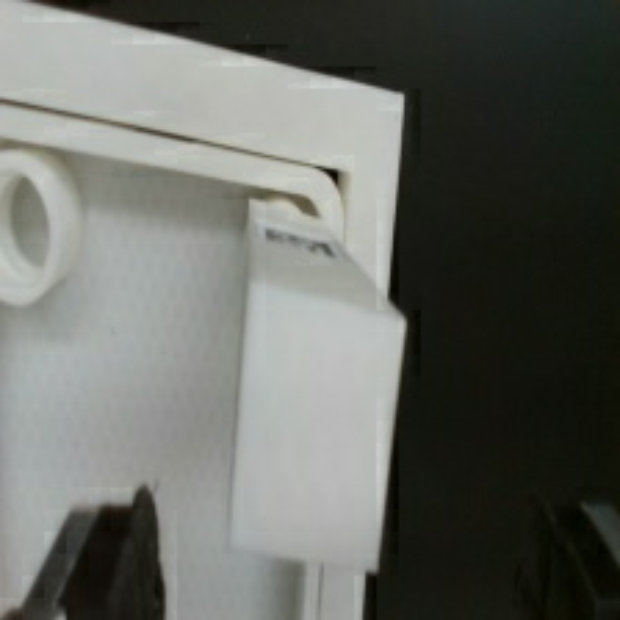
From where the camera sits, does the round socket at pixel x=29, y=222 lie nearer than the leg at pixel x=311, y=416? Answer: No.
